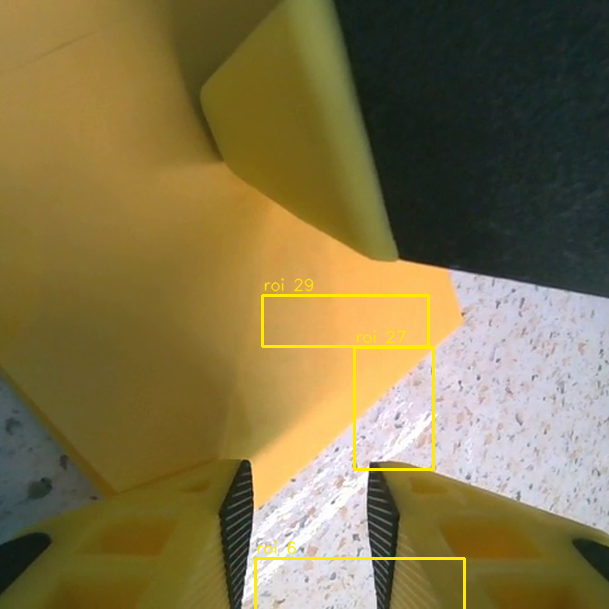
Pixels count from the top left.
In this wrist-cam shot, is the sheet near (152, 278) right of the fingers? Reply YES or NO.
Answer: NO.
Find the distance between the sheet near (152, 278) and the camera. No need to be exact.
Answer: 9 cm.
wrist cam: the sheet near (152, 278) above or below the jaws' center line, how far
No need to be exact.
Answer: Up 4 cm.
